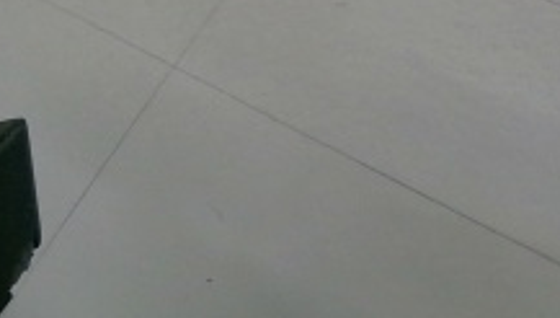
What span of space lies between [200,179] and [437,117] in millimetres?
85

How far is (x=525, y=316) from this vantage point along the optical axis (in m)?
0.178

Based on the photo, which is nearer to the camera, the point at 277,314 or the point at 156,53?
the point at 277,314

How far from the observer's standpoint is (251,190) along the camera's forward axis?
0.190m

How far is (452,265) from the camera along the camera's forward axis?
18.3cm

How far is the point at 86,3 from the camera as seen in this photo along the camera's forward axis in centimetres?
21.4

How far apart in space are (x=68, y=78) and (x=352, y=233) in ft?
0.382

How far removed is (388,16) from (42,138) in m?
0.135

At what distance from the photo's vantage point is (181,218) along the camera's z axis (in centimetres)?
18.7

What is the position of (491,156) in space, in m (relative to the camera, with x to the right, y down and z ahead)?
(0.072, -0.001, 0.194)

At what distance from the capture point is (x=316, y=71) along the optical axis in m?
0.204

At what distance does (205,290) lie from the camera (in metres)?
0.180

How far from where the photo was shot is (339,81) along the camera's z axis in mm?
203

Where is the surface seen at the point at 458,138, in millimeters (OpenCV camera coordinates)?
(61, -7, 196)

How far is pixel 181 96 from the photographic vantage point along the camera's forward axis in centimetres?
20.1

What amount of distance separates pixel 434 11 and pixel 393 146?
5.8cm

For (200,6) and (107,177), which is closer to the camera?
(107,177)

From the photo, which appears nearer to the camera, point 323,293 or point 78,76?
point 323,293

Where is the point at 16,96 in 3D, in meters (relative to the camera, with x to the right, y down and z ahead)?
(-0.097, -0.023, 0.201)

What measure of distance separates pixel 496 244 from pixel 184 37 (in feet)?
0.427
